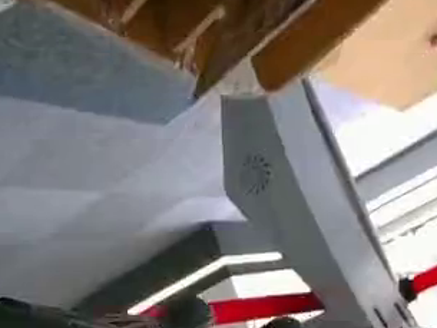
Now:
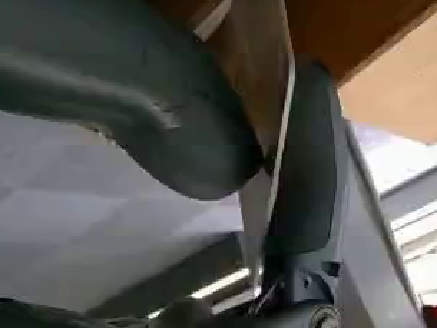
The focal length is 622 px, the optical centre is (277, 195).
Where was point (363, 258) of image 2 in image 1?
[342, 237]
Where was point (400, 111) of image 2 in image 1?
[375, 75]
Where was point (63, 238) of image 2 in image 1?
[40, 235]
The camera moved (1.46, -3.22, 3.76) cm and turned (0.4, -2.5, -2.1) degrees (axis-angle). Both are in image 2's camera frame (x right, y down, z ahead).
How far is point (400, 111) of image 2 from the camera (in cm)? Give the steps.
Match in image 1: (375, 75)
Lens distortion: small
Corrected for the turn = (375, 75) rotated by (-0.4, 2.5, 2.1) degrees = (407, 83)
Parallax in y = 83 - 111 = -28 px
Pixels from centre = 83 - 195 = -112 px
Depth = (focal length * move down - pixels from centre * move ahead) / parallax = (622 * (-3.22) - (-112) * 3.76) / (-28) = (-2002.84 - (-421.12)) / (-28) = -1581.72 / (-28) = 56.5 cm
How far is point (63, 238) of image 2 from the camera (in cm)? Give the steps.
Match in image 1: (40, 235)
Lens distortion: small
Corrected for the turn = (40, 235) rotated by (-0.4, 2.5, 2.1) degrees = (69, 231)
Parallax in y = 231 - 238 = -7 px, too small to triangulate
Estimated depth: about 273.5 cm
